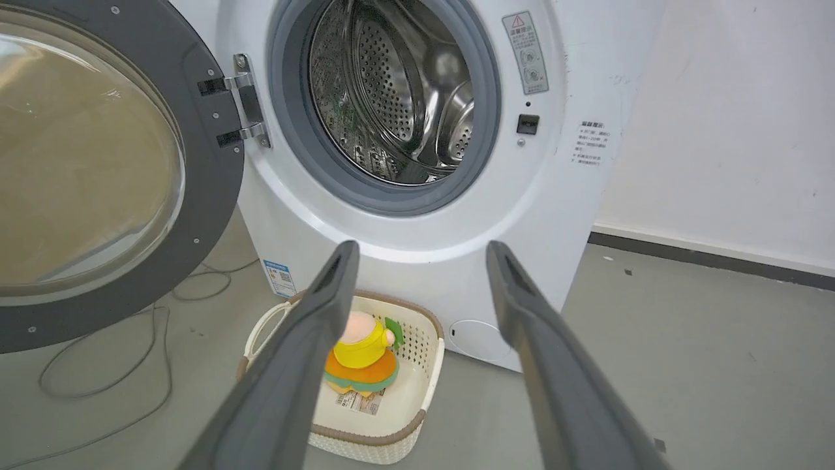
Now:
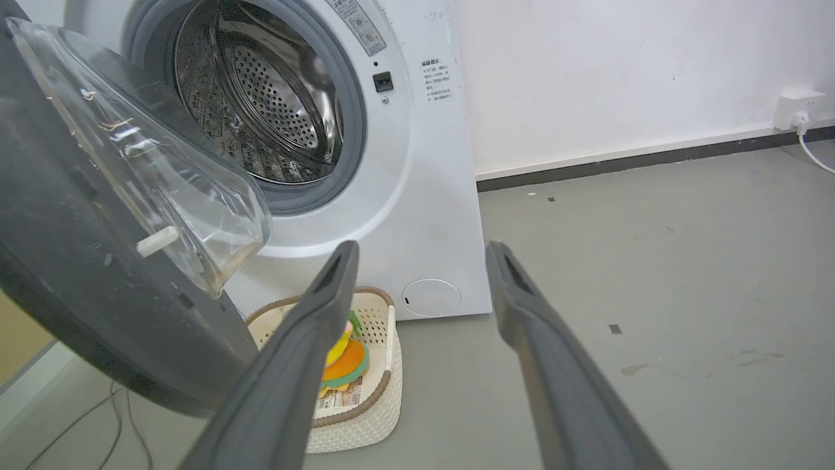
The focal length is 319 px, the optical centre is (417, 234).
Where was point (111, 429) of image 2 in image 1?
[143, 341]
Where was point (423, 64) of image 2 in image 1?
[583, 123]
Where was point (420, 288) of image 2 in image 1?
[471, 326]
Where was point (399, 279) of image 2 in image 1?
[456, 311]
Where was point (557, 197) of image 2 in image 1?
[635, 272]
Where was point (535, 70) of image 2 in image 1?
[665, 135]
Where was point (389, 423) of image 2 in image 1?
[401, 452]
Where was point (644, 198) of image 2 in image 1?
[731, 309]
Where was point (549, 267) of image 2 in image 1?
[607, 347]
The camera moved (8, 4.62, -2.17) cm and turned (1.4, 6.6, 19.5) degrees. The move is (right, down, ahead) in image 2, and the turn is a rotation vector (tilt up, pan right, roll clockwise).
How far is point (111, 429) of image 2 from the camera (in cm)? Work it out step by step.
Same point in image 1: (143, 341)
Lens distortion: too large to triangulate
Depth by eye ≈ 62.6 cm
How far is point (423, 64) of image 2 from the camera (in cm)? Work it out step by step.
Same point in image 1: (583, 123)
Lens distortion: small
Corrected for the turn = (583, 123) rotated by (-1.4, -6.6, -19.5) degrees = (496, 96)
Parallax in x = 496 - 423 = 73 px
Pixels from centre = 496 - 417 = 79 px
Depth = (focal length · move right - pixels from centre · move ahead) / parallax = (319 · 8 - 79 · (-2.17)) / 73 = (2552 - (-171.43)) / 73 = 2723.43 / 73 = 37.3 cm
